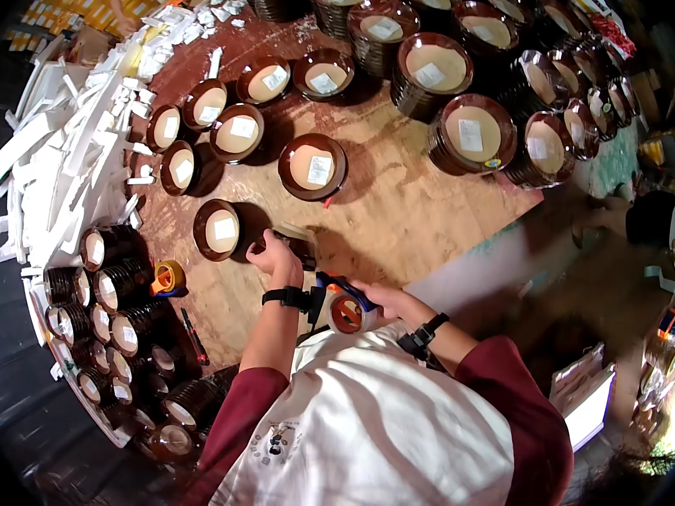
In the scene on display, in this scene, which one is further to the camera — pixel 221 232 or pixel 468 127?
pixel 221 232

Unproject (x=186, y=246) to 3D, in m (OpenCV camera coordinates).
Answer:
(-0.504, -0.019, 0.762)

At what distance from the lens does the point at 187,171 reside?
2.209ft

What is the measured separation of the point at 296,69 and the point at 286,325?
0.625m

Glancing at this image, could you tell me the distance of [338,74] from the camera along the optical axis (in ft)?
1.955

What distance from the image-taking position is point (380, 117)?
65.2cm

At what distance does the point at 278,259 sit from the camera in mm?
492

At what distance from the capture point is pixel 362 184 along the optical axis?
0.679m

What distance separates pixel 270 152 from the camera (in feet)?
2.271

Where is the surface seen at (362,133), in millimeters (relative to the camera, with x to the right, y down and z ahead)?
(68, -333, 666)

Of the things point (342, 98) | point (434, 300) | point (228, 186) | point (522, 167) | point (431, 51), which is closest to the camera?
point (431, 51)

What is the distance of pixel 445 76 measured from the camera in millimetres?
440

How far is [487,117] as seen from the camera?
451 millimetres

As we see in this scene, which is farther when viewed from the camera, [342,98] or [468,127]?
[342,98]

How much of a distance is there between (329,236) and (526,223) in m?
1.551

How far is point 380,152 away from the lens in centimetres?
66.2

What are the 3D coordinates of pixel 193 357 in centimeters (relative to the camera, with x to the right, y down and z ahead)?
(-53.4, 39.1, 80.3)

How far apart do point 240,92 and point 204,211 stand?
36.2 cm

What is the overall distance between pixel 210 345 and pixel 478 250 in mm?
1512

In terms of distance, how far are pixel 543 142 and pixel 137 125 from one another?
54.42 inches

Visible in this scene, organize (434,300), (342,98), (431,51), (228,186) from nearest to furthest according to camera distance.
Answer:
1. (431,51)
2. (342,98)
3. (228,186)
4. (434,300)

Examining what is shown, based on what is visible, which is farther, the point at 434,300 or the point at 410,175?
the point at 434,300

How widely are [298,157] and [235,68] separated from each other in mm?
445
